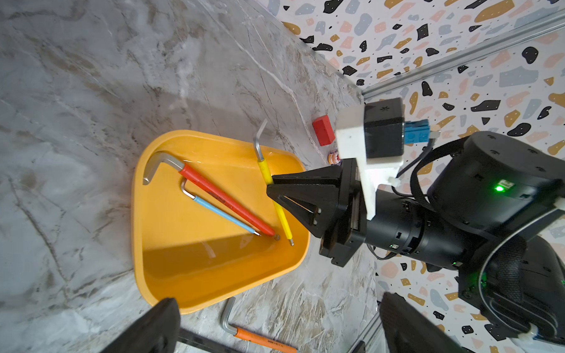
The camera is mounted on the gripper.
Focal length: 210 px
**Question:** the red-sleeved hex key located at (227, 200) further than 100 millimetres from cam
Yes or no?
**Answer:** yes

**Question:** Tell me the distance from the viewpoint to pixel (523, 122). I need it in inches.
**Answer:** approximately 21.8 inches

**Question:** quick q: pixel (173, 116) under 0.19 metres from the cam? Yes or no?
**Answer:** no

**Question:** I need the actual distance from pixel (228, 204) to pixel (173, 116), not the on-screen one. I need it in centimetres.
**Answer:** approximately 12.4 centimetres

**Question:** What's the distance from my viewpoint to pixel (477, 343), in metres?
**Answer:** approximately 0.575 metres

